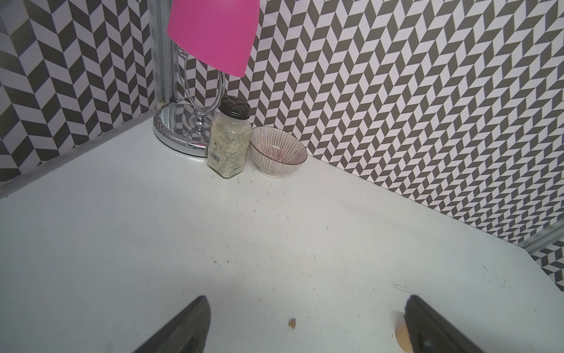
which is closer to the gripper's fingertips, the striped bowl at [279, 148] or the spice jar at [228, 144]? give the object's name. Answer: spice jar
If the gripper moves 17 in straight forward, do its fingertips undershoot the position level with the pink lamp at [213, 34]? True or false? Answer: False.
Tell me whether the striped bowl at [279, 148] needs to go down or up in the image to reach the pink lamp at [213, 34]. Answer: up
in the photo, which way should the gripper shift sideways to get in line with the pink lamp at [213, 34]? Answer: left
